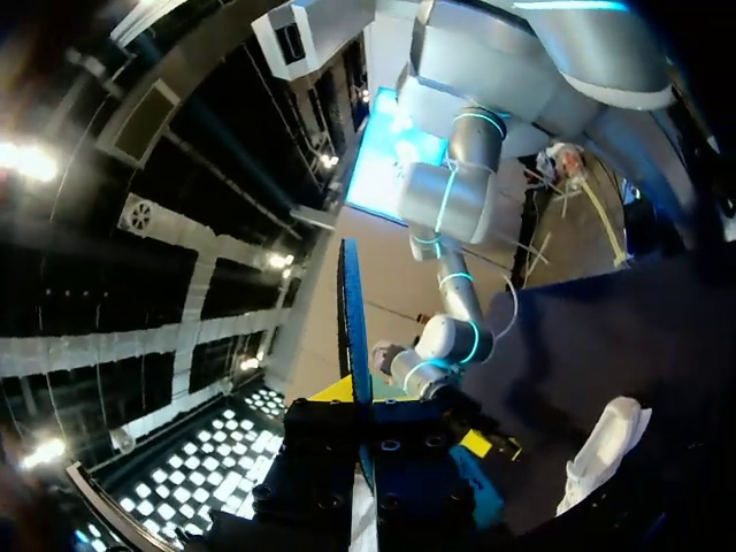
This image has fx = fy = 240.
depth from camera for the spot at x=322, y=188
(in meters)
6.65
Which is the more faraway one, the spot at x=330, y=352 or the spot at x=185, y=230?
spot at x=185, y=230
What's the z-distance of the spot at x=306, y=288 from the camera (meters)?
6.82
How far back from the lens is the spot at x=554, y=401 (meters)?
0.41
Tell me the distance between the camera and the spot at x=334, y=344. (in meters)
2.44
